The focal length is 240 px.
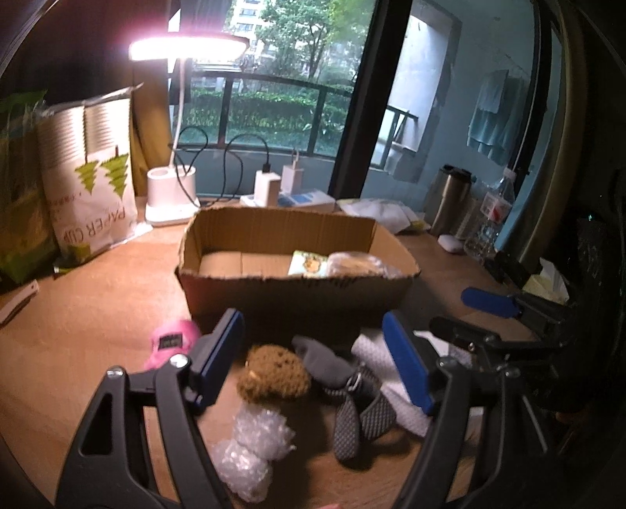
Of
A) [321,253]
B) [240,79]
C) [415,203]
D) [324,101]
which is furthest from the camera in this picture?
[415,203]

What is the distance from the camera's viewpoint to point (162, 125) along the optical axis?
0.319 metres

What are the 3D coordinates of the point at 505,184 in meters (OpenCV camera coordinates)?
(0.418, -0.147, 0.374)

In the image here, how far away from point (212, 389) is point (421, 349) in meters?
0.080

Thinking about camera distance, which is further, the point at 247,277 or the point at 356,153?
the point at 356,153

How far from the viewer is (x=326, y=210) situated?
495 millimetres

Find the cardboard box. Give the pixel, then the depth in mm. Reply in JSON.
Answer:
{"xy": [297, 293], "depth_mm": 227}

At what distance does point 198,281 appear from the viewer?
0.191m

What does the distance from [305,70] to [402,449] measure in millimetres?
693

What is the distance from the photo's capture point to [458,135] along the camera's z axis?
1641 millimetres

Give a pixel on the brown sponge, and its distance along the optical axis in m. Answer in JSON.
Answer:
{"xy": [274, 378], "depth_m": 0.152}

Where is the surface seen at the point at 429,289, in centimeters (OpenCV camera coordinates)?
(19.3, 5.9, 35.2)

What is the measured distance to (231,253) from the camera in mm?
316

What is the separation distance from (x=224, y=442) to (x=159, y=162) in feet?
1.454

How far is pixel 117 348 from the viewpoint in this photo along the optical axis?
0.536 ft

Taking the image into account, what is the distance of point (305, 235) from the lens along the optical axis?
13.37 inches

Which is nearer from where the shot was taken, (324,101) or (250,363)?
(250,363)

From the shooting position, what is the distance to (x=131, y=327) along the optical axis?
18.9cm

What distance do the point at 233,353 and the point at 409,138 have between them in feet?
7.907
